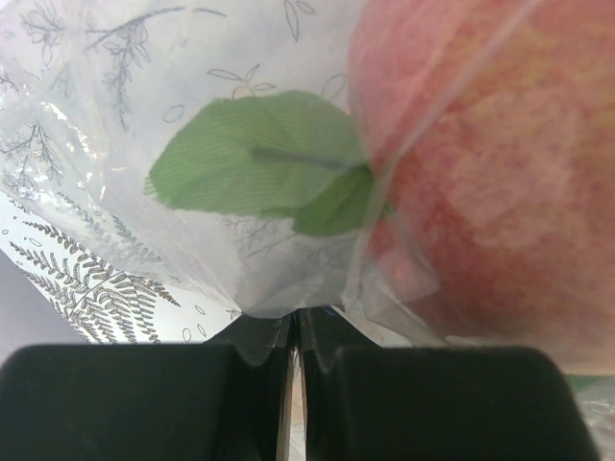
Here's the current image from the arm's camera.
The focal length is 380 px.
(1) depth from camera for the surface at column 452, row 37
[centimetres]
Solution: 9.4 centimetres
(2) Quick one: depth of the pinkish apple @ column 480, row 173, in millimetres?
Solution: 105 millimetres
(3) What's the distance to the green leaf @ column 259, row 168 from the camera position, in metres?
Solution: 0.135 metres
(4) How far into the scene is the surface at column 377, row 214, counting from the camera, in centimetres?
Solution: 12.9 centimetres
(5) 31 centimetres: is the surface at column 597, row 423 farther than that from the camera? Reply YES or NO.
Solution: NO
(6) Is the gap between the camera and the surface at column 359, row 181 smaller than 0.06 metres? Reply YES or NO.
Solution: NO
